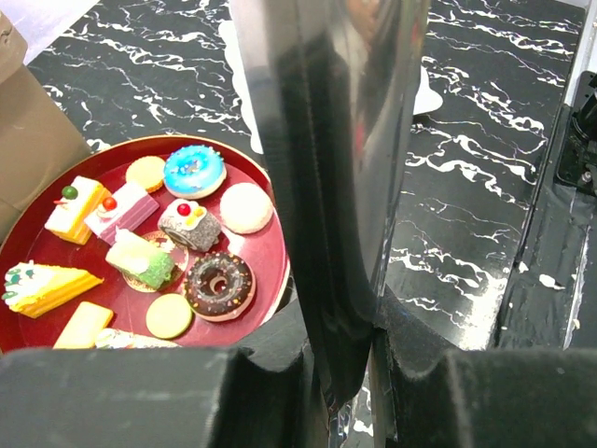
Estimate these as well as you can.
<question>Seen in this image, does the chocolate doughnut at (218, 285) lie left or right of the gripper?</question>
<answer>Left</answer>
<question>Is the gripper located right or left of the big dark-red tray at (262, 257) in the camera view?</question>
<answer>Right</answer>
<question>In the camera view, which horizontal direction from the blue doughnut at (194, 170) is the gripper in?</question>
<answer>Right</answer>
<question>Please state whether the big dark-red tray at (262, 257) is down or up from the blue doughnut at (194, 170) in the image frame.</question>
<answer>Down</answer>
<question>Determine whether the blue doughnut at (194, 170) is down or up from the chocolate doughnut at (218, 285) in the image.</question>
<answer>Up</answer>
